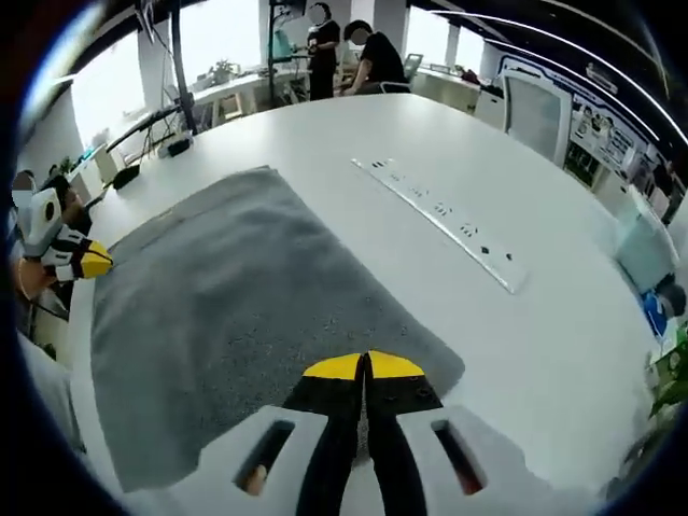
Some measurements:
Operator: What is the direct line distance between the spot at 247,408 and the spot at 518,184? Report lengths in cm. Round it. Write numbers in words.
Robot: forty-nine centimetres
Operator: Under 30 centimetres from the camera, the spot at 508,309? Write 1 for yes and 0 for no.
Robot: 1
Operator: Farther one, the spot at 424,117 or the spot at 393,394?
Robot: the spot at 424,117
